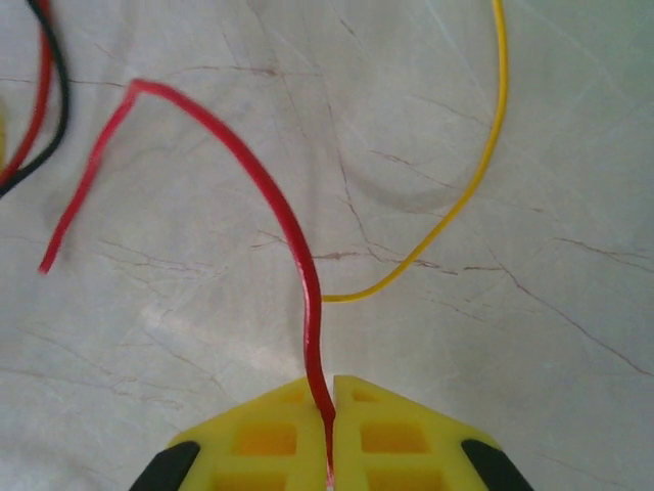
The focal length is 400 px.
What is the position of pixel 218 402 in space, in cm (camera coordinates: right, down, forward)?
(-3.4, 5.0, 12.9)

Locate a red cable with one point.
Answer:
[277, 205]

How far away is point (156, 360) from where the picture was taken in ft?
0.430

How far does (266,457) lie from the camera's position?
0.060m

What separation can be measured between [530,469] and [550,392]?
24mm

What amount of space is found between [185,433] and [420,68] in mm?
98

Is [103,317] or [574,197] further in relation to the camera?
[103,317]

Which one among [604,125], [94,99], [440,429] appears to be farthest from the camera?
[94,99]

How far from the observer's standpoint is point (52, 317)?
13.6cm

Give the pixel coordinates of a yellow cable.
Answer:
(480, 174)

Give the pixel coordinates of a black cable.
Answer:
(64, 92)

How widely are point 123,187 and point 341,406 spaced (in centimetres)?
9.4

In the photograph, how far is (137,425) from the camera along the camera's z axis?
0.136 m

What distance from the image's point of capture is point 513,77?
0.100 metres

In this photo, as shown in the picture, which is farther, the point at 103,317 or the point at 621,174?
the point at 103,317

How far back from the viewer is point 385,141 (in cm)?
10.8

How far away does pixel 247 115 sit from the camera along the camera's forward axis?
11.3cm

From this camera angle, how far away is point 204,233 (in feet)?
0.397

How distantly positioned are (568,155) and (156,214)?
0.116 metres

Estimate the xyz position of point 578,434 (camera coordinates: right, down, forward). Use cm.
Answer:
(7.1, 5.2, 11.0)
